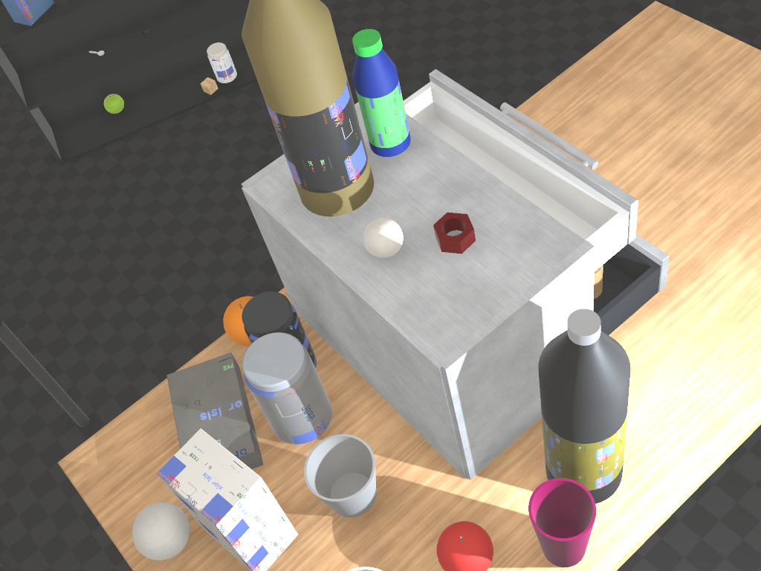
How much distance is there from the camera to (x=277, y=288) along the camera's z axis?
2404 millimetres

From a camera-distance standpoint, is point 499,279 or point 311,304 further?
point 311,304

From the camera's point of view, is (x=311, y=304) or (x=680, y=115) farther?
(x=680, y=115)

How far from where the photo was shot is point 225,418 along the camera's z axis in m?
1.171

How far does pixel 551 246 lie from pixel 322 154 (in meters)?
0.258

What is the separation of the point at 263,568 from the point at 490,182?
1.685 feet

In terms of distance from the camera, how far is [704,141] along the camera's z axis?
53.36 inches

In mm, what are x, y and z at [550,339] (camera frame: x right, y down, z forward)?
(187, 59, 1024)

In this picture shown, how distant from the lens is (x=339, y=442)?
1.093 meters

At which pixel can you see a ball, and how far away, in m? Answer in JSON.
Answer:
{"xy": [383, 237], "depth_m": 0.969}

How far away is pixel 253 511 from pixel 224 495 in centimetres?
4.2

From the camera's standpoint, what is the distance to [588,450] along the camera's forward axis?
0.954 meters

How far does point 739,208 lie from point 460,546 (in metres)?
0.623

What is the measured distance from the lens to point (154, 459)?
3.937ft

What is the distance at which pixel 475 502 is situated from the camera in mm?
1090

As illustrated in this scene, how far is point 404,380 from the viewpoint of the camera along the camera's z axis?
1.047m

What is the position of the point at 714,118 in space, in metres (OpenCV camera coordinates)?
(0.496, -0.248, 1.378)

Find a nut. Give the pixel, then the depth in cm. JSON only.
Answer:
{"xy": [451, 225], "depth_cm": 100.0}

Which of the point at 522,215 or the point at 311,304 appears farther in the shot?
the point at 311,304
